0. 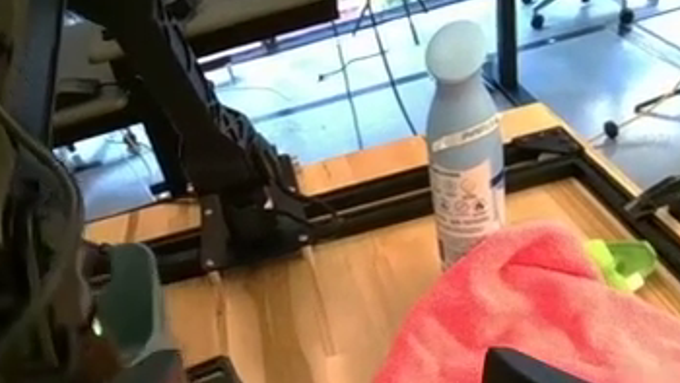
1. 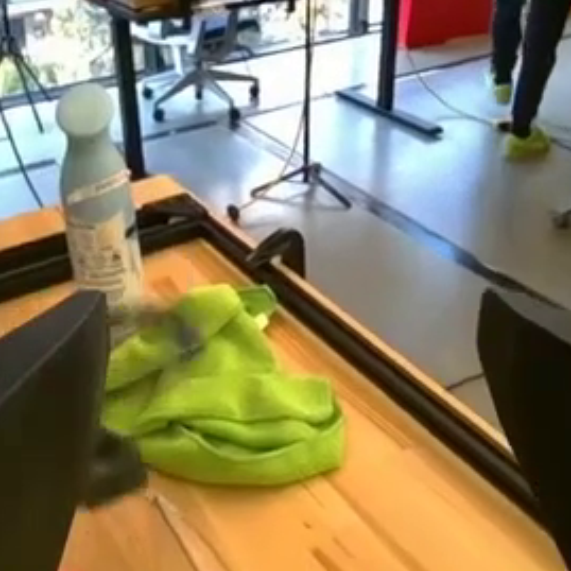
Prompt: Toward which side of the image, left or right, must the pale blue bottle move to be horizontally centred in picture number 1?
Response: right

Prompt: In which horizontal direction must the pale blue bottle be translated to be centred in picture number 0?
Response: left

